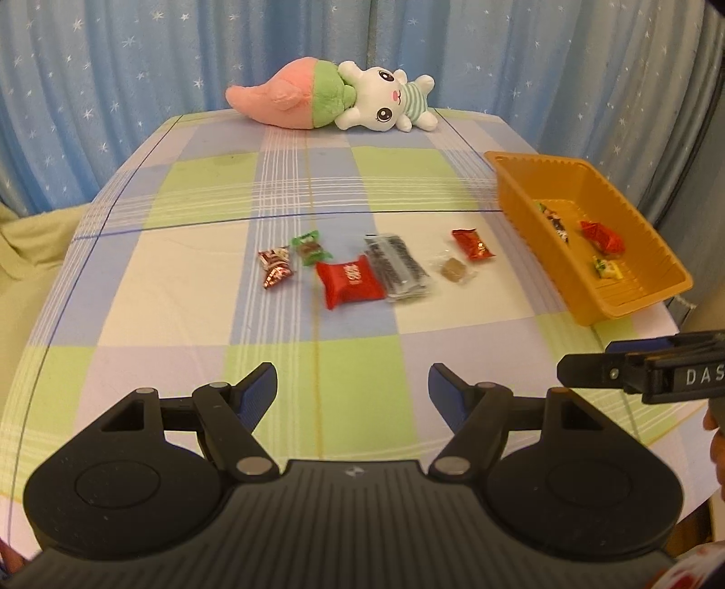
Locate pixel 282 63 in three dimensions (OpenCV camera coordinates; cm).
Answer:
(-17.8, -55.2, 69.2)

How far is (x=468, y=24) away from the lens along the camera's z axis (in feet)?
1.906

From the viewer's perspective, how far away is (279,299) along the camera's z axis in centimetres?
31.6

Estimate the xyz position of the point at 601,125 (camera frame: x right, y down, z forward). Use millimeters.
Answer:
(832, -544, 816)

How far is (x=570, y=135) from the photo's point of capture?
2.552 ft

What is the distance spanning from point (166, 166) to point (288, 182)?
236 millimetres

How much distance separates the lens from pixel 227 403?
9.4 centimetres

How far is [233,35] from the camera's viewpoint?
1.890 feet

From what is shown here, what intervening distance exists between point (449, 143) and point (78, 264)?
0.622 m

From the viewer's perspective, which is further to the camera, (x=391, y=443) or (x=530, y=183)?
(x=530, y=183)

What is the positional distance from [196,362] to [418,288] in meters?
0.210

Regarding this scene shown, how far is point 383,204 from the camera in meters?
0.420

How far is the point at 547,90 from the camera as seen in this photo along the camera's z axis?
745 millimetres

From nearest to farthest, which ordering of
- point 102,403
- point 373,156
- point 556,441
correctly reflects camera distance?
point 556,441
point 102,403
point 373,156

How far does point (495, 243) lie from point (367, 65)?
21.85 inches

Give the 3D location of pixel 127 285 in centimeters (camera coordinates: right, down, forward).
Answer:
(-25.2, -0.2, 31.7)

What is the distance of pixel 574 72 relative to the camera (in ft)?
2.162

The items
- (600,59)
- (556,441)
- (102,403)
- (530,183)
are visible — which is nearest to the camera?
(556,441)

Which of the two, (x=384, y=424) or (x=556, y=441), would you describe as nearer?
(x=556, y=441)

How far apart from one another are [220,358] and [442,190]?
1.169 feet

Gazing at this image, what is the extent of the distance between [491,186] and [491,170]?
0.054 m

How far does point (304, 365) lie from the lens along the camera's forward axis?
0.892 feet

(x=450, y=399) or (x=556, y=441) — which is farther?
(x=450, y=399)
